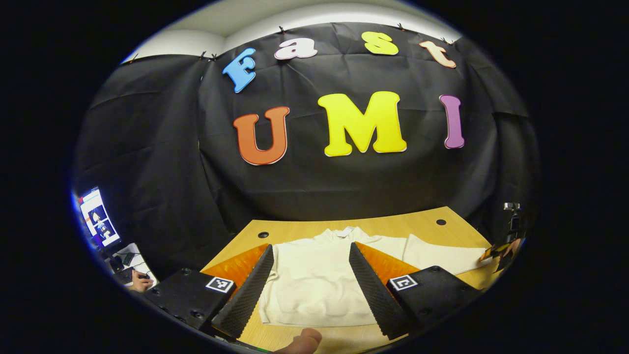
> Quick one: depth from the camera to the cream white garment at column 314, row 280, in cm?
35.7
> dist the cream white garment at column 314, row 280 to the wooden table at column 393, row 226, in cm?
41.4
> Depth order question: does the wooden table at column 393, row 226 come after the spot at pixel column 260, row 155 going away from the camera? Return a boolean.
false
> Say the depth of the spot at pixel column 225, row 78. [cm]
61.5
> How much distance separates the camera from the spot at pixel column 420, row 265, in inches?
13.5
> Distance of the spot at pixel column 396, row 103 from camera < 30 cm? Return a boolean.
false
